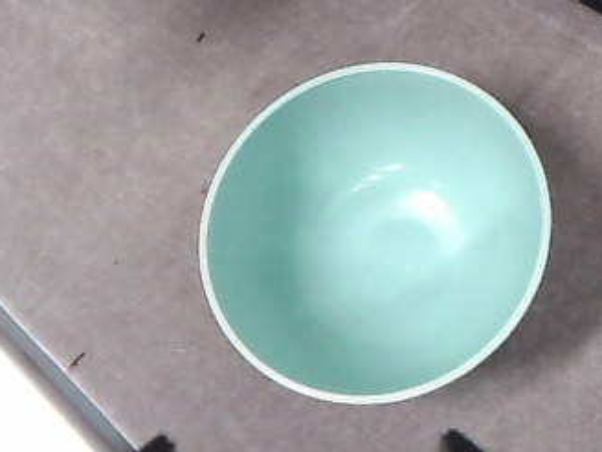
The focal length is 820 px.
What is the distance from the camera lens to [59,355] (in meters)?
0.359

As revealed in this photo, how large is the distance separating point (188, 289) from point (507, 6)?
0.587 feet

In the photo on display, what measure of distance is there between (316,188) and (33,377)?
151mm

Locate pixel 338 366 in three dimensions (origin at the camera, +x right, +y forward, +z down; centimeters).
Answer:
(1.3, 29.0, 5.0)

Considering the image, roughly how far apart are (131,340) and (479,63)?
187 millimetres

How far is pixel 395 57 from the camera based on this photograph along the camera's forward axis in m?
0.358

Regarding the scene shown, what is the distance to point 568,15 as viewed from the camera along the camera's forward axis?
0.340 meters

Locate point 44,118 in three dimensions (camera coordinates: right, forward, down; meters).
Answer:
(-0.124, 0.404, -0.052)

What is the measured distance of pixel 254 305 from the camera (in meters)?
0.301

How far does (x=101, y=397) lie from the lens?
0.346 m

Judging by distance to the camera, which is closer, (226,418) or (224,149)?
(226,418)

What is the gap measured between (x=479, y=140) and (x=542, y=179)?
40 millimetres

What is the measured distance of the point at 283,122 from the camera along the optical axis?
1.003ft

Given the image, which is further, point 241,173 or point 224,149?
point 224,149

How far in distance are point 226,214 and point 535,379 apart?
0.419 feet

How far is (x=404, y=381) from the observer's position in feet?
0.885

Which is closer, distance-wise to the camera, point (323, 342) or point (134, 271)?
point (323, 342)

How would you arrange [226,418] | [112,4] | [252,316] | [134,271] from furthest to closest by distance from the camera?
1. [112,4]
2. [134,271]
3. [226,418]
4. [252,316]

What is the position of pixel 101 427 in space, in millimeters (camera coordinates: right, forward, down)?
(-84, 345, 85)

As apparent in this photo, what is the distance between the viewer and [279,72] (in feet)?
1.224

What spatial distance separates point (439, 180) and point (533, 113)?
0.156ft

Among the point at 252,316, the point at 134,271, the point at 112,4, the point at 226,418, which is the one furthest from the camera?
the point at 112,4

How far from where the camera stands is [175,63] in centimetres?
39.1
